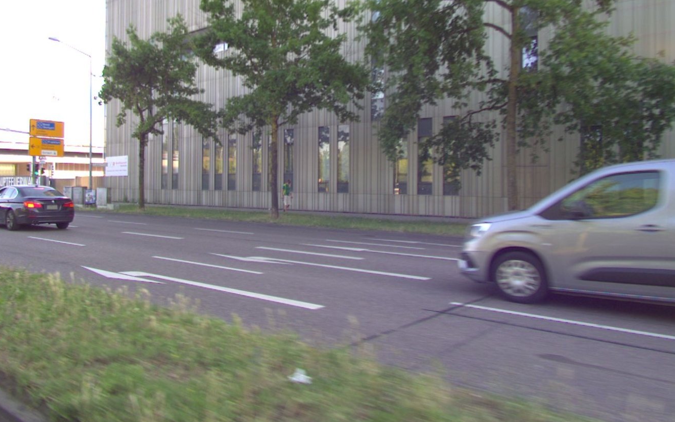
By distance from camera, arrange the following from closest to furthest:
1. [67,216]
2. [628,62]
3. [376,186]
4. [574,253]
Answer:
[574,253] → [628,62] → [67,216] → [376,186]

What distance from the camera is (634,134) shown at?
608 inches

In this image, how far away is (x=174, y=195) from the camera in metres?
36.1

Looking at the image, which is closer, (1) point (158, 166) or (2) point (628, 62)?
(2) point (628, 62)

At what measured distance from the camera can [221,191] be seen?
33320mm

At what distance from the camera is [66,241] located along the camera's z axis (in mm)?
12640

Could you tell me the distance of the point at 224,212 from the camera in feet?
92.1

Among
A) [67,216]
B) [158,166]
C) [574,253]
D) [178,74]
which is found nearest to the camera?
[574,253]

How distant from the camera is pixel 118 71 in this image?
2439 cm

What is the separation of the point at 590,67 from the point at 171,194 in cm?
3005

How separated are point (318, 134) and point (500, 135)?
38.4 feet

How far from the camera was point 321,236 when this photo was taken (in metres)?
17.0

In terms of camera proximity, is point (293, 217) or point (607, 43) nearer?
point (607, 43)

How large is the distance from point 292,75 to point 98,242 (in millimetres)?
9239

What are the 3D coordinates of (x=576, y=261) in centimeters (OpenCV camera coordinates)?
(278, 56, 646)

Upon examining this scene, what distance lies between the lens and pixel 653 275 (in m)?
5.93

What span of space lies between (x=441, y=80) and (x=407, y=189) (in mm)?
7504

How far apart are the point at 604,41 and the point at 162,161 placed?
31.4 meters

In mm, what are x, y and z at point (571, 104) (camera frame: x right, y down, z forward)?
(7892, -3571, 18335)

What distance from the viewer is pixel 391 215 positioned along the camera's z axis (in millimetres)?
26475

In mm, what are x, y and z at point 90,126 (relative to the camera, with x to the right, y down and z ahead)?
(-15595, -5143, 30276)

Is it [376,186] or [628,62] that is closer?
[628,62]

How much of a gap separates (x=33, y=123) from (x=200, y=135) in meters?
14.2
